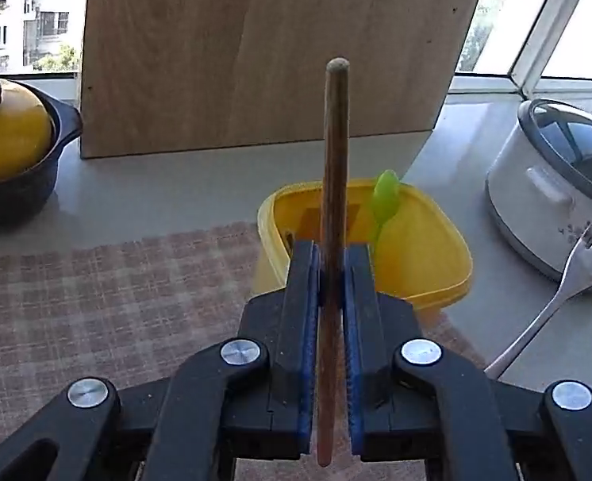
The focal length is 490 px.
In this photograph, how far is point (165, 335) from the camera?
390mm

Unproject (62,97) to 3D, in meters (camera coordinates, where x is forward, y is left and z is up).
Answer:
(0.527, 0.287, 0.160)

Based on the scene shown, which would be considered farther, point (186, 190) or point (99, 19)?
point (186, 190)

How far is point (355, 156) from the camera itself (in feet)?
2.144

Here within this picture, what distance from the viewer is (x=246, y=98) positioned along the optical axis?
0.553 m

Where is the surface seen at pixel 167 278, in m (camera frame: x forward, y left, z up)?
(0.430, 0.114, -0.037)

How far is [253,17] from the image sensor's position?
486 millimetres

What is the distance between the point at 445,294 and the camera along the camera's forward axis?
31.0 cm

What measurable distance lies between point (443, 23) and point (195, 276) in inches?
19.43

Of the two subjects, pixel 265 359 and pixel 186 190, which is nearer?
pixel 265 359

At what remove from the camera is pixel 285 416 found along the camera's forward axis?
7.7 centimetres

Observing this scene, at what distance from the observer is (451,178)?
683mm

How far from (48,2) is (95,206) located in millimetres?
255

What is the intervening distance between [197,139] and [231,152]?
4.6cm

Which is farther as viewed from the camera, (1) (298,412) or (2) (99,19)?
(2) (99,19)

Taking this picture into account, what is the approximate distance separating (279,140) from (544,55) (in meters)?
0.728

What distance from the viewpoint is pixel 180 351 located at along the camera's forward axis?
1.262 ft

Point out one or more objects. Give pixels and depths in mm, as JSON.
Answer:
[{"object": "chopstick", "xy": [334, 186], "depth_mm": 112}, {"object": "fork", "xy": [570, 290], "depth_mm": 220}]
